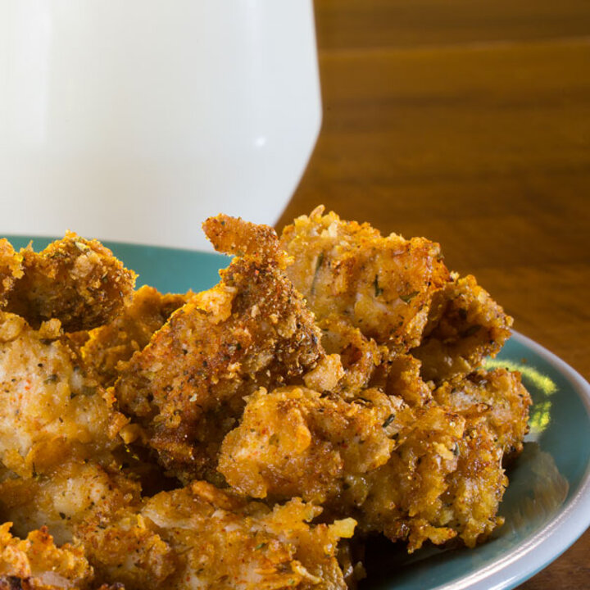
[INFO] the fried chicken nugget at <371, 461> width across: 2.7 centimetres
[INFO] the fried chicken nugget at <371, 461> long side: 5.7 centimetres
